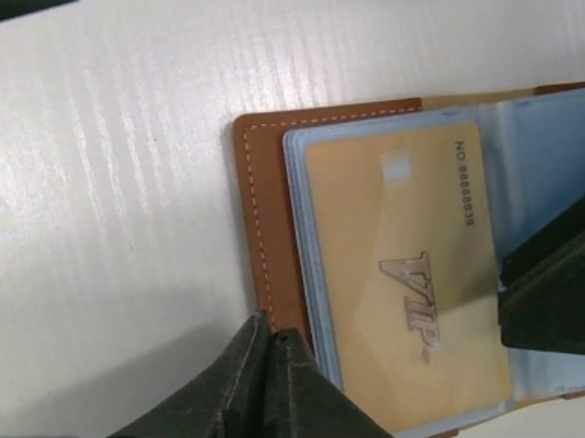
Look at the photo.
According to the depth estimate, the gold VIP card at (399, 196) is 0.169 m from the camera.
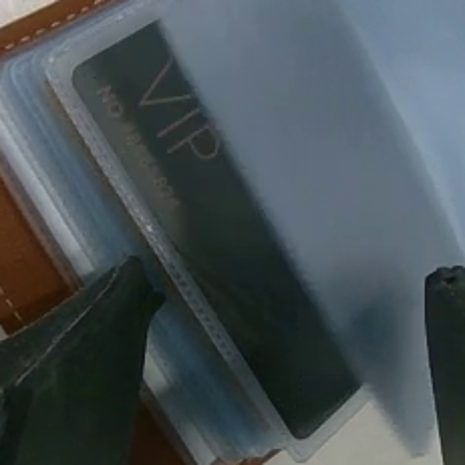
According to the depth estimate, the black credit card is 0.141 m from the camera.
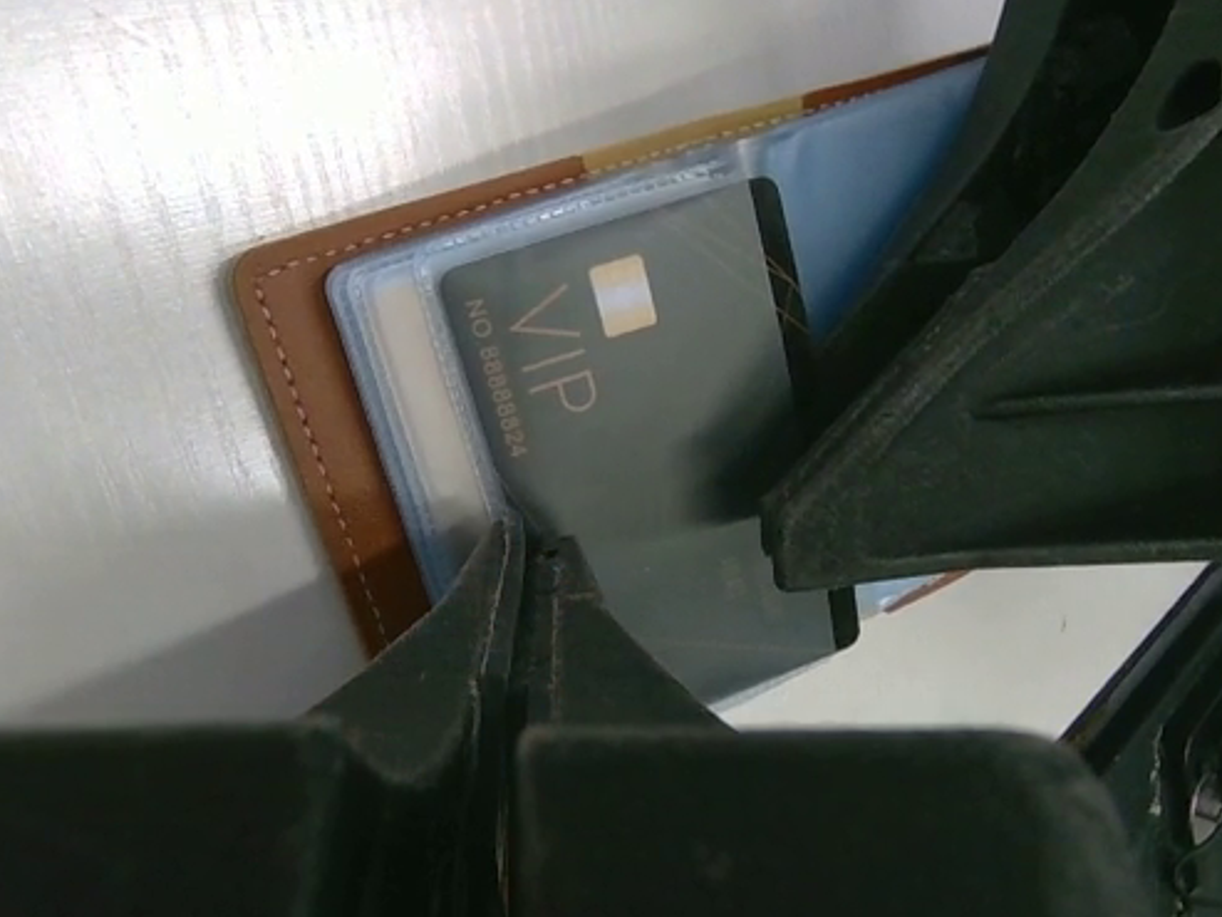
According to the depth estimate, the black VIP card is 0.145 m from the camera.
